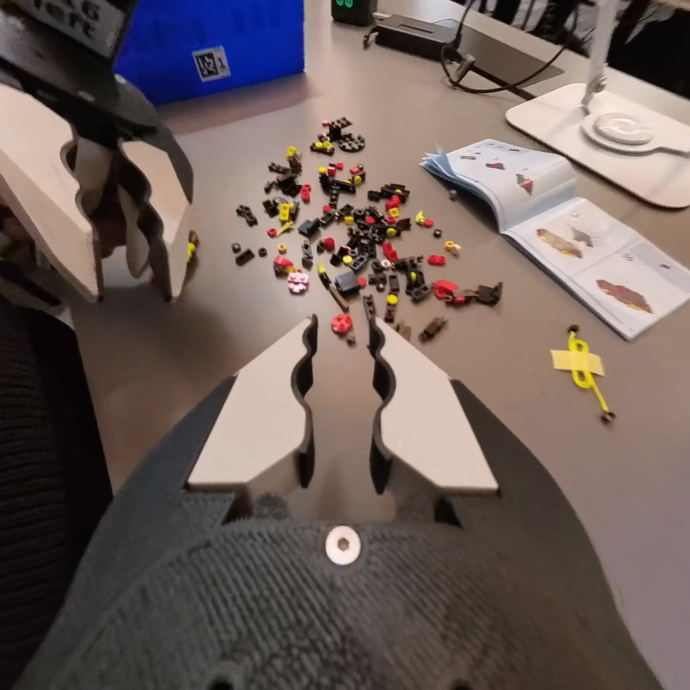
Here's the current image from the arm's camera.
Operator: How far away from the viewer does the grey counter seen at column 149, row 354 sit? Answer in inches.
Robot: Approx. 8.6 inches.
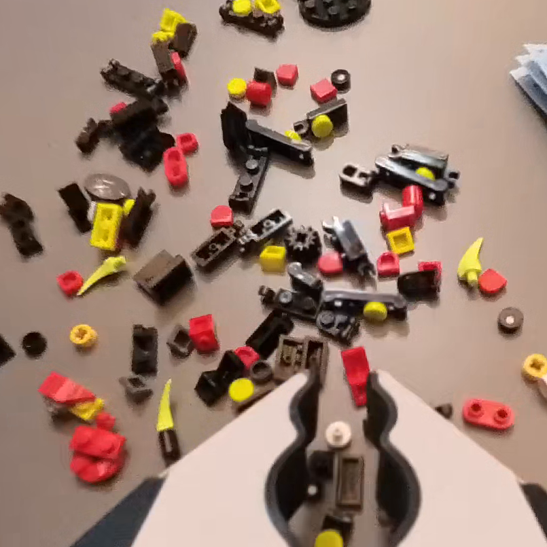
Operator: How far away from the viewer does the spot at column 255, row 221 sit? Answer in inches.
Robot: Approx. 8.7 inches.
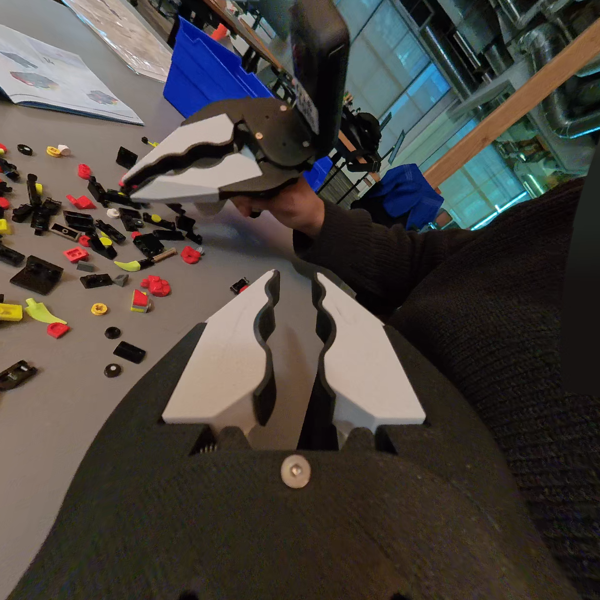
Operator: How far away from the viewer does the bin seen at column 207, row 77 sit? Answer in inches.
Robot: Approx. 14.8 inches.
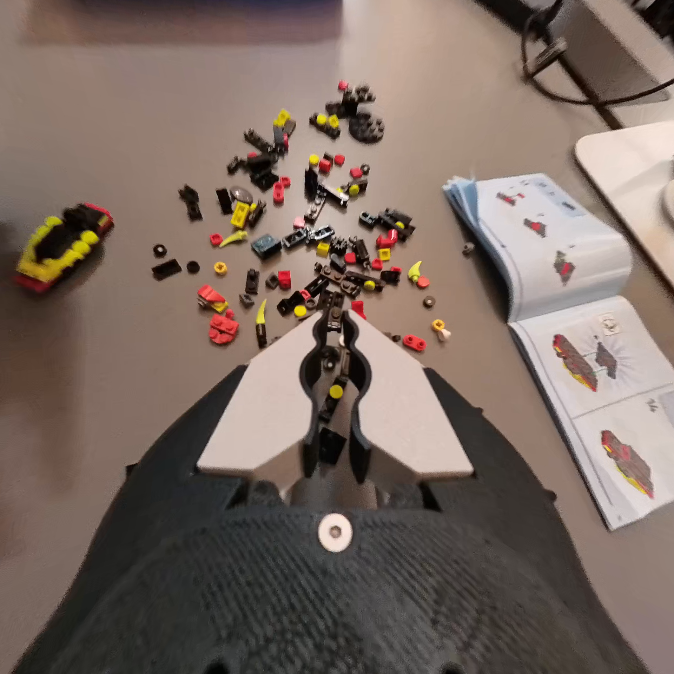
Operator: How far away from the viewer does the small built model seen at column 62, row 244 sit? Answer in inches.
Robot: Approx. 6.7 inches.
